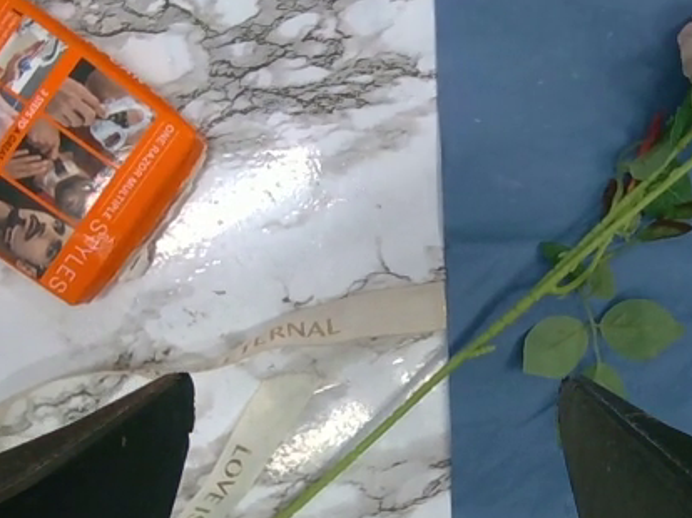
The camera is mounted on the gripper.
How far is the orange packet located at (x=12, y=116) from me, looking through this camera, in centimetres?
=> 30.2 cm
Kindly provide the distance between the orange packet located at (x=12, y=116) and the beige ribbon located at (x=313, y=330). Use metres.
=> 0.164 m
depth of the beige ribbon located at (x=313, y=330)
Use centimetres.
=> 32.6 cm
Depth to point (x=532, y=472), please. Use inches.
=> 13.6 in
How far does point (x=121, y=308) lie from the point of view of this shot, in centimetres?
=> 33.5 cm
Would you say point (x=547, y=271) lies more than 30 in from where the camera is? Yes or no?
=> no
